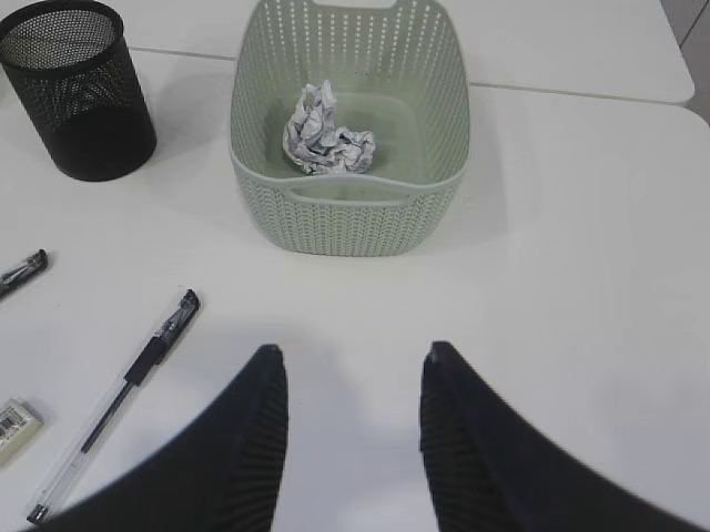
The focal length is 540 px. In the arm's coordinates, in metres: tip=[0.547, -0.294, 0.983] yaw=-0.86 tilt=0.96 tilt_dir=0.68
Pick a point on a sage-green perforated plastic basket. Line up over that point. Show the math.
Sage-green perforated plastic basket: pixel (345, 216)
Spot straight below the gripper: (329, 483)
Error right in the picture ≈ 0.008 m
Error up in the picture ≈ 0.143 m
Picture right, in the arm's axes = (cos(yaw), sin(yaw)) = (cos(-0.86), sin(-0.86)) = (0.652, -0.758)
Picture up, in the arm's axes = (-sin(yaw), cos(yaw)) = (0.758, 0.652)
Move = error right · picture right + error up · picture up = 0.008 · (0.652, -0.758) + 0.143 · (0.758, 0.652) = (0.114, 0.087) m
Goal = tip + move = (0.547, -0.294) + (0.114, 0.087) = (0.661, -0.207) m
Distance to move = √(0.114² + 0.087²) = 0.143 m
Lined up already (within 0.02 m)? 0.143 ≥ 0.02, so no
